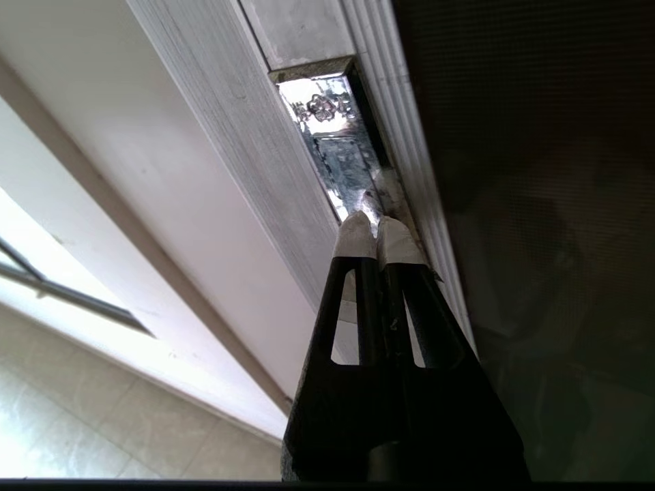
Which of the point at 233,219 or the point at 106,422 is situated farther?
the point at 106,422

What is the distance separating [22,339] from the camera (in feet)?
9.088

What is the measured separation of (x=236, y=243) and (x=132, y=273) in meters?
0.394

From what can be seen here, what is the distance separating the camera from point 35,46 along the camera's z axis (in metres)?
0.547

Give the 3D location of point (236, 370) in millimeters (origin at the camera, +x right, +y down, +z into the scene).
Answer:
(-231, 317, 1134)

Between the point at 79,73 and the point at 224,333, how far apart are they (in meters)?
0.625

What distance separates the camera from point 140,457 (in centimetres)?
183.9

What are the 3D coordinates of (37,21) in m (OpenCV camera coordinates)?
(-0.324, -0.251, 0.501)

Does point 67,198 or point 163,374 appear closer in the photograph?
point 67,198

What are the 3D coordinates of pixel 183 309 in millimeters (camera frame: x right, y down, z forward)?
(-310, 137, 962)

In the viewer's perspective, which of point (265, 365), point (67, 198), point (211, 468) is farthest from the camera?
point (211, 468)

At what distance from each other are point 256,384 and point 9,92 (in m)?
0.809

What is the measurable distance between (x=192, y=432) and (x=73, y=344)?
1164 millimetres

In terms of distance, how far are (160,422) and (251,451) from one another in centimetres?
50.4

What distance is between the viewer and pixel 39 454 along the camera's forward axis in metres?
2.054

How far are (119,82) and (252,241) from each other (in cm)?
26.0

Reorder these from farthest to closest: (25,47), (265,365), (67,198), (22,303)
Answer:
(22,303)
(265,365)
(67,198)
(25,47)

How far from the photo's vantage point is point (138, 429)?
1946 mm

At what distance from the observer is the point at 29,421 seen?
223.7 cm

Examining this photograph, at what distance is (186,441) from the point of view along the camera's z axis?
5.930 feet

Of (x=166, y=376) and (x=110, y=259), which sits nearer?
(x=110, y=259)

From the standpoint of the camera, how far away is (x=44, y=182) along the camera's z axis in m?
0.806

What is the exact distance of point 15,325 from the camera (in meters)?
2.917
